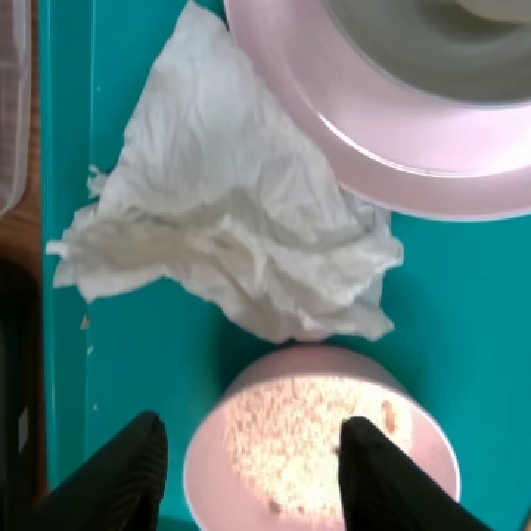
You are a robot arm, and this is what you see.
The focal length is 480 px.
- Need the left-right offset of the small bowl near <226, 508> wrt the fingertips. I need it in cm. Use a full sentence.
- Relative to the jaws, the side-to-side position of the small bowl near <226, 508> is 1.4 cm to the left.
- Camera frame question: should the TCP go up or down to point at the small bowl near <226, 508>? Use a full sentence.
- To point right at the small bowl near <226, 508>, the image-frame shift for the gripper is down.
